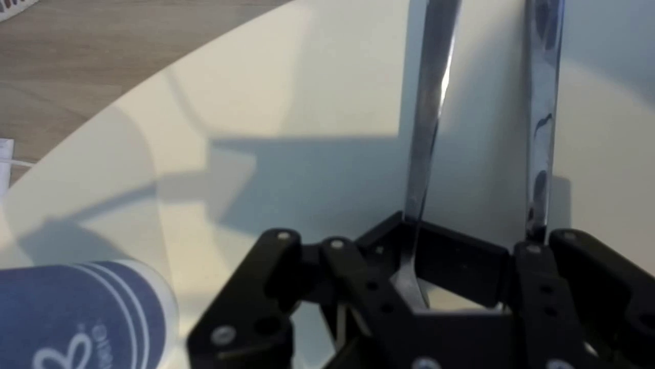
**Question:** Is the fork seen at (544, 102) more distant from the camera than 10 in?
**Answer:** No

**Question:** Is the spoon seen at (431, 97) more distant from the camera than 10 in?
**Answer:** No

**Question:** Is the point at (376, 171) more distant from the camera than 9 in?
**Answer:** No

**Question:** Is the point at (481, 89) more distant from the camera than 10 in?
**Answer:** No

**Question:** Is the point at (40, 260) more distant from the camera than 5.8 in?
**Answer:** Yes

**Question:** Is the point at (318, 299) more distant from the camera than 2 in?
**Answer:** Yes

